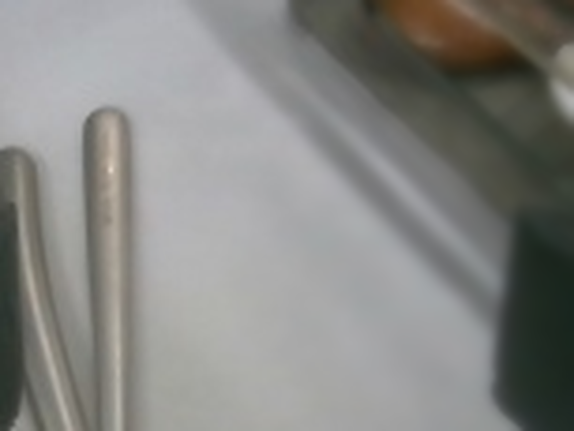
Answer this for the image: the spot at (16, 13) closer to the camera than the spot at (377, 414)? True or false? false
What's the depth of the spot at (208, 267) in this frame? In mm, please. It's 212 millimetres away.
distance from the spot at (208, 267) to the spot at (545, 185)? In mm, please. Somewhere around 83 millimetres.
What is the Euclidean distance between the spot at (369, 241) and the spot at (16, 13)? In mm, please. Around 130 millimetres, point to point.
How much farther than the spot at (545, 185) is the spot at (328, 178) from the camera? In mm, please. The spot at (328, 178) is farther by 32 millimetres.
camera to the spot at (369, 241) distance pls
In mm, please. It's 216 millimetres away.
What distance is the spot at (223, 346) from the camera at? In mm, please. About 203 millimetres from the camera.
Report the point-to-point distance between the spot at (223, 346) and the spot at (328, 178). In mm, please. 54 millimetres
